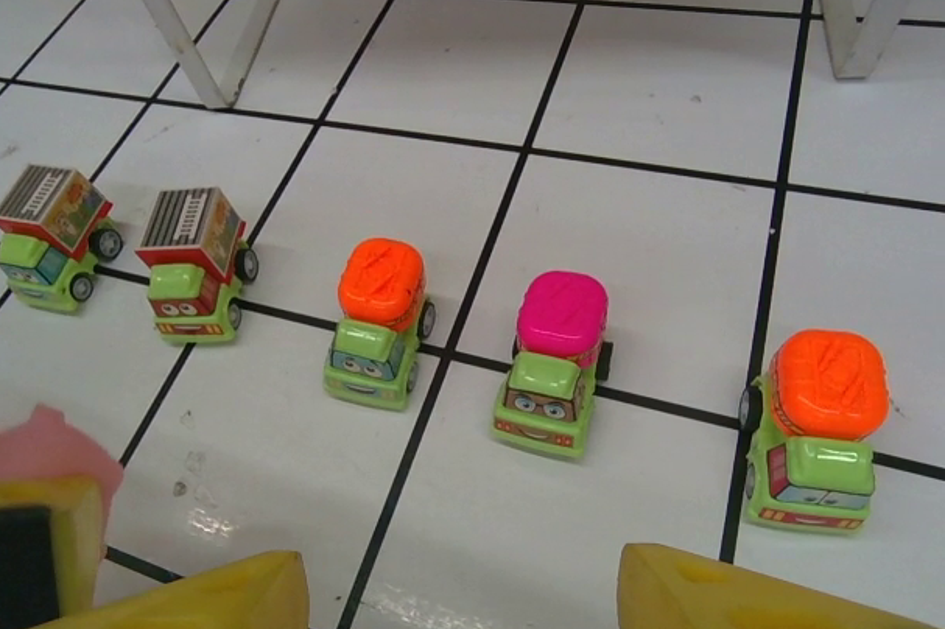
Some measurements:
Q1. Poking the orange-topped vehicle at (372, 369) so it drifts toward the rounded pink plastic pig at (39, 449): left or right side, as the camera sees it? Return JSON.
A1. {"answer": "right"}

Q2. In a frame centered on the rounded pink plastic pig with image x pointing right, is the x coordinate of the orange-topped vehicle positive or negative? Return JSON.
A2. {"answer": "positive"}

